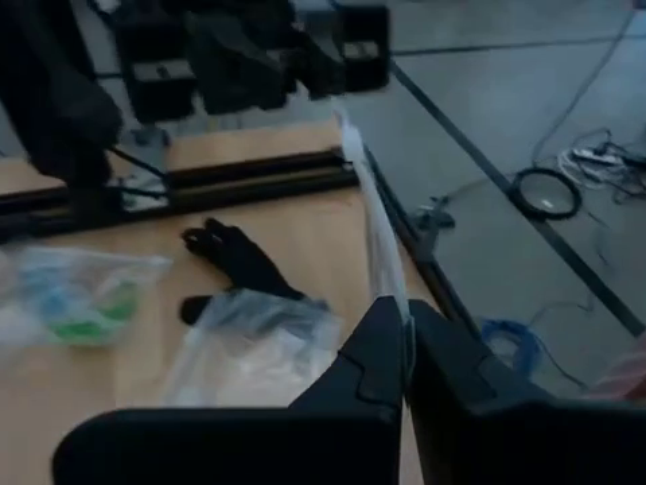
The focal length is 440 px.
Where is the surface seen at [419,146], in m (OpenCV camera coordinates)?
(0.449, -0.447, 2.011)

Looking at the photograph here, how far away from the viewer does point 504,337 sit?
4.314ft

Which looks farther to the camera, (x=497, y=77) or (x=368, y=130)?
(x=497, y=77)

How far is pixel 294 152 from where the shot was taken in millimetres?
684

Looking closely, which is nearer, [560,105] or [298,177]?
[298,177]

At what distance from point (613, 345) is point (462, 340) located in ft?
5.023

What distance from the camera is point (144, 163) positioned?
615 millimetres

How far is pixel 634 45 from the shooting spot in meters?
2.977

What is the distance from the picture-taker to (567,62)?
2.718 meters

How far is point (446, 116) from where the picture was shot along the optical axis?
2202 millimetres

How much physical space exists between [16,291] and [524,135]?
7.109ft

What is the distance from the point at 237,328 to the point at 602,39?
3665 mm

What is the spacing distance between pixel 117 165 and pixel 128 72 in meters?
0.380

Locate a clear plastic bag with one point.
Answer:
[373,224]

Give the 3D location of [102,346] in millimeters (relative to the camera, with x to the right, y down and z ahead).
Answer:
(-220, 105, 456)

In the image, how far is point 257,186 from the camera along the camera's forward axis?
617mm

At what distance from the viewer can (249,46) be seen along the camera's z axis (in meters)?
0.265

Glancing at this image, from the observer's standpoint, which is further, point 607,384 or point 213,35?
point 607,384
